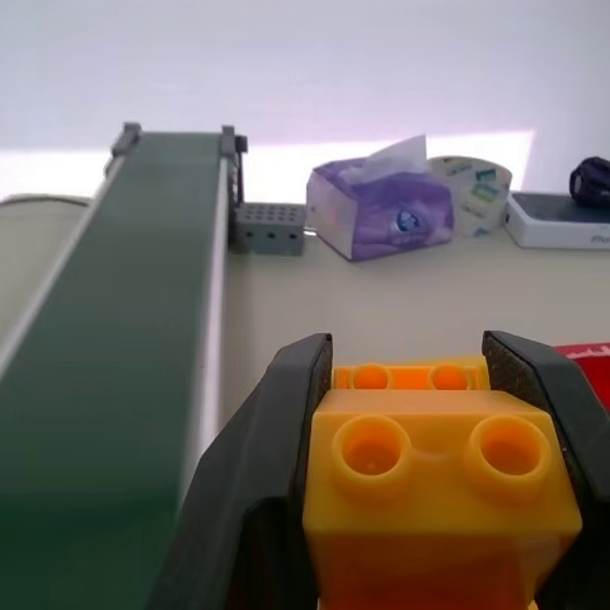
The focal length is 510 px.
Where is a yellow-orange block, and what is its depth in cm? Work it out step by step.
Location: (439, 488)
Edge pixels: (310, 483), (571, 483)
Apparent span = 571 - 310 = 261 px
Real span ≈ 3.3 cm
Distance = focal length × real span / apparent span = 510 × 3.3 / 261 = 6.4 cm
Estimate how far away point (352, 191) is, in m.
0.451
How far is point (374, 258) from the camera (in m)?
0.471
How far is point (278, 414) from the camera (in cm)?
7.2
